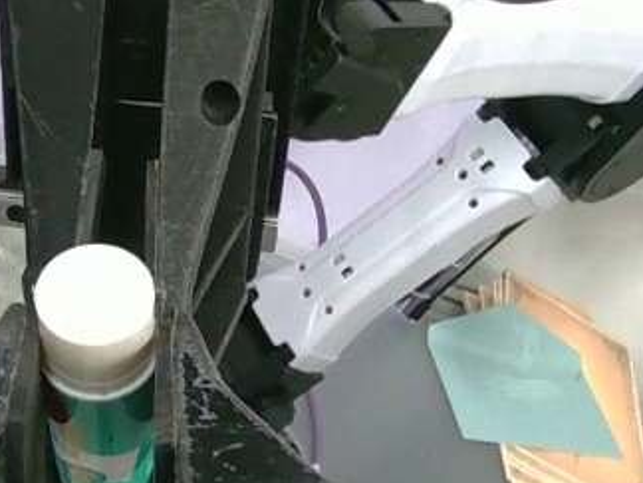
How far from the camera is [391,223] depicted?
55.3cm

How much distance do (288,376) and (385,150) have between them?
345mm

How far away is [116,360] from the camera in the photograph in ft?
0.385

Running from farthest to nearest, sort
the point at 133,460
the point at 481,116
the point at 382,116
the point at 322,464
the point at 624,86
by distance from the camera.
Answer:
the point at 322,464
the point at 481,116
the point at 624,86
the point at 382,116
the point at 133,460

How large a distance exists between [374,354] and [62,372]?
76.7cm

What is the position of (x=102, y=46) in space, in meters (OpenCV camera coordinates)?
(-0.044, -0.039, 0.166)

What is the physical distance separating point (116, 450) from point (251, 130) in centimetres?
7.6

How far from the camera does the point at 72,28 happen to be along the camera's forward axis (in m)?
0.164

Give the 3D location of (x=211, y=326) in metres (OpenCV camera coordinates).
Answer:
(-0.026, 0.020, 0.197)

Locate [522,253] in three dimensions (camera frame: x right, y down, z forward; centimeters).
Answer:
(26.4, 1.5, 124.0)

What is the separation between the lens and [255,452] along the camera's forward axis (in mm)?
86

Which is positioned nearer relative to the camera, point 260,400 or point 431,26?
point 431,26

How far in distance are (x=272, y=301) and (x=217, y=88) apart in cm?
40.6

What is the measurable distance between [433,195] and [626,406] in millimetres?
612

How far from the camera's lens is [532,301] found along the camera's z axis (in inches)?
42.49

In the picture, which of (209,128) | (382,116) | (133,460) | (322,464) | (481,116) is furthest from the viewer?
(322,464)

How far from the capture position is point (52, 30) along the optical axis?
0.536 ft

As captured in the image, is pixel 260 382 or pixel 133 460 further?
pixel 260 382

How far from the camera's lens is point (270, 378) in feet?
1.857

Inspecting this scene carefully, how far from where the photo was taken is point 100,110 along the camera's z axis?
0.559 feet

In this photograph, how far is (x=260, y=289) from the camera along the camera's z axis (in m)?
0.578

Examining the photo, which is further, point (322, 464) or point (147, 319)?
point (322, 464)

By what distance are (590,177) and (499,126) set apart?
0.058 metres
